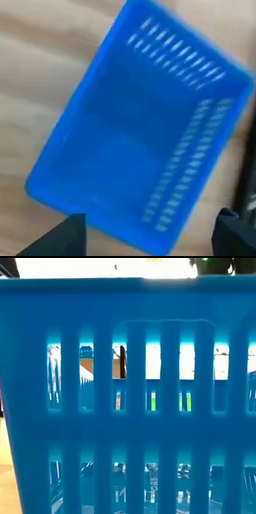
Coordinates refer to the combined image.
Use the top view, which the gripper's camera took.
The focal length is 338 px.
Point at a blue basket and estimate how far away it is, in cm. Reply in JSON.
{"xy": [139, 126], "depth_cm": 29.3}
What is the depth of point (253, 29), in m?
0.323
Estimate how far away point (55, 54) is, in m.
0.269
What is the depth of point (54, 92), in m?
0.270
